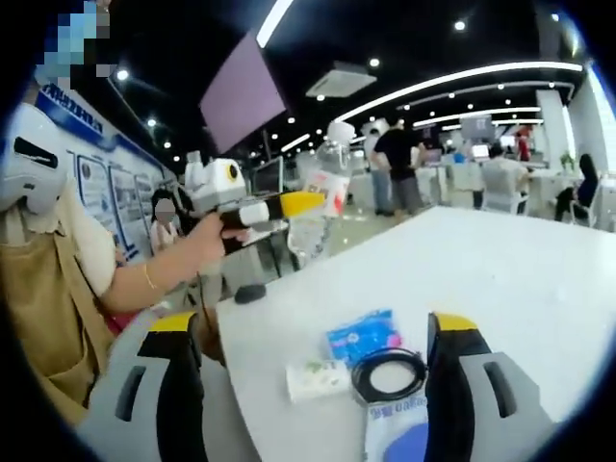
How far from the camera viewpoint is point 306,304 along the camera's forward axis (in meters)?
0.476

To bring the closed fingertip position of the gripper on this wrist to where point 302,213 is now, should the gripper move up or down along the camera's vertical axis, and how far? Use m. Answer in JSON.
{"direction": "up", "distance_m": 0.071}

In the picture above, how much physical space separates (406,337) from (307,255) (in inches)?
9.44

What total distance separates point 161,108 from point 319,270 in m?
3.447

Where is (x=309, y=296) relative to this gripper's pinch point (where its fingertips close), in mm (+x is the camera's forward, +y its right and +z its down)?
(379, -19, 126)

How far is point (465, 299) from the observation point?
0.325m

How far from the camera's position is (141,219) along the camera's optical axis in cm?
232.4

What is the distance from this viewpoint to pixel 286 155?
5053mm

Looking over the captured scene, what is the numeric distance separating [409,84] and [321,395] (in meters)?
4.646

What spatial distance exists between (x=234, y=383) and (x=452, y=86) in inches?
217.69

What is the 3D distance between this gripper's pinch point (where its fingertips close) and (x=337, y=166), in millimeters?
168

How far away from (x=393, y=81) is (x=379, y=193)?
2356mm

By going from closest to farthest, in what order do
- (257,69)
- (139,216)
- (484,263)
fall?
(484,263)
(257,69)
(139,216)

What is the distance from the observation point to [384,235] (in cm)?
80.5

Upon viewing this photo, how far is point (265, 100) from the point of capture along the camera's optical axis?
551mm

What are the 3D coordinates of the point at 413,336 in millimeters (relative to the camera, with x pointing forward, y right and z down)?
(294, 181, 196)

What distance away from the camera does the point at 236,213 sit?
234 millimetres

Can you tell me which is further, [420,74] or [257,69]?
[420,74]

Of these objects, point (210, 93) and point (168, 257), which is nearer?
point (168, 257)

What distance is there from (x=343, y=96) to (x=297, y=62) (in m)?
1.302

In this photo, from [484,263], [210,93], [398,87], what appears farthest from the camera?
[398,87]

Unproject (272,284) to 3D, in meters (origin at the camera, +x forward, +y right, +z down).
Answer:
(0.609, -0.122, 0.179)

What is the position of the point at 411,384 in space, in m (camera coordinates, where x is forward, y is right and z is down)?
(0.198, 0.140, 0.222)

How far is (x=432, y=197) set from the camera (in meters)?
3.225

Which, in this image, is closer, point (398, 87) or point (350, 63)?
point (350, 63)

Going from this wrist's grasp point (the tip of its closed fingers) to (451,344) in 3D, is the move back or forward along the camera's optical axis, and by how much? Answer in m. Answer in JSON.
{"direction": "back", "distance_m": 0.066}

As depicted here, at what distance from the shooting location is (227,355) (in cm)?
33.0
